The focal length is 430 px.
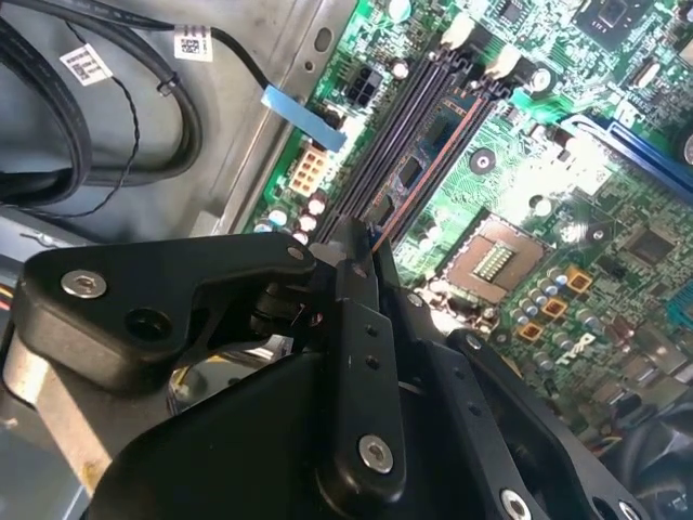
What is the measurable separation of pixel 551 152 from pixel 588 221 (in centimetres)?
4.4

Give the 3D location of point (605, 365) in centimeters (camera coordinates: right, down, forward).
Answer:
(15.8, 6.4, 25.7)

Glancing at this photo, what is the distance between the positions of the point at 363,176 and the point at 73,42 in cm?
12.7

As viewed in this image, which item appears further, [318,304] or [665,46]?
[665,46]

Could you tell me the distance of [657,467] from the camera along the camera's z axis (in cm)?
19.9

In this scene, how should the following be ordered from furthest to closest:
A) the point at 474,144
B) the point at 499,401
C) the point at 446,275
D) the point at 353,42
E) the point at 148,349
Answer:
the point at 446,275 → the point at 474,144 → the point at 353,42 → the point at 499,401 → the point at 148,349

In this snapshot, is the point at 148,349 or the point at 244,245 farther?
the point at 244,245

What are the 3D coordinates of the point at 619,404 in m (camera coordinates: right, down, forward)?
(0.159, 0.084, 0.246)

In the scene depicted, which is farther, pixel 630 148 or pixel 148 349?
pixel 630 148

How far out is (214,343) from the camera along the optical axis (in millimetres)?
98

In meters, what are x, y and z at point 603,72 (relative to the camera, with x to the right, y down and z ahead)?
(0.106, -0.077, 0.174)

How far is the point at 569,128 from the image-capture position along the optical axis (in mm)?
182

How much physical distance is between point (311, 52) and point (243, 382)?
0.147 metres

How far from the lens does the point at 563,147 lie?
0.620 feet

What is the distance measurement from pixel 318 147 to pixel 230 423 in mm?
129

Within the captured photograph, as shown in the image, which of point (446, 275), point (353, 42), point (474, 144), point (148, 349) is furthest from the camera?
point (446, 275)

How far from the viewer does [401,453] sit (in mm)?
65

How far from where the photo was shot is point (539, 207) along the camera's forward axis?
0.200m

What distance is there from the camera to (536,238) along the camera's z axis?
20.9cm

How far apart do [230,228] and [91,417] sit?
15.6cm

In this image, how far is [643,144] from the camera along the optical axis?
0.589 ft

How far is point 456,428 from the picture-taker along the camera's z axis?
0.244 feet
